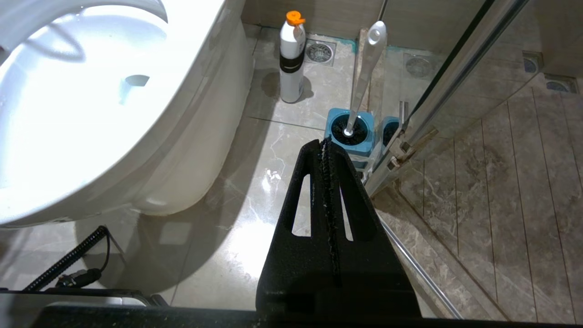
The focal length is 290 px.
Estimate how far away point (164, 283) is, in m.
0.654
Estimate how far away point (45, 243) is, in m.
0.688
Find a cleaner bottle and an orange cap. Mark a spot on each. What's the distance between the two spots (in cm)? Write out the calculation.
Cleaner bottle: pixel (292, 34), depth ≈ 64.5 cm
Orange cap: pixel (294, 16), depth ≈ 61.7 cm
Difference in the image plane ≈ 2.7 cm
Depth difference = 64.5 - 61.7 = 2.8 cm
Straight-line distance = sqrt(difference in the image plane^2 + depth difference^2) = sqrt(2.7^2 + 2.8^2) = 3.9 cm
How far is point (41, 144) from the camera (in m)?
0.467
